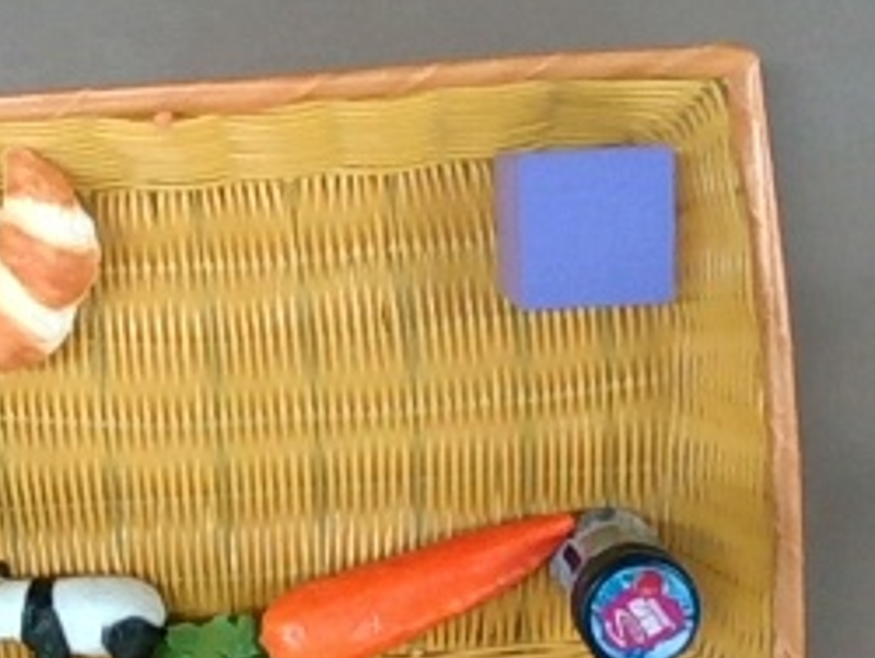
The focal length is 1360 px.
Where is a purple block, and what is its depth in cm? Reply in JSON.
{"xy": [586, 215], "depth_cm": 52.4}
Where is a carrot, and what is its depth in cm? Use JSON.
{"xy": [369, 610], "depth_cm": 58.1}
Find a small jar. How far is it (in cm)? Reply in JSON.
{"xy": [631, 593], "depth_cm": 52.3}
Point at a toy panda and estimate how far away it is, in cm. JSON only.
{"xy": [57, 617], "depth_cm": 58.3}
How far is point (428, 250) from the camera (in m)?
0.589
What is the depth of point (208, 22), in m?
0.581
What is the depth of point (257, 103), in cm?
53.0
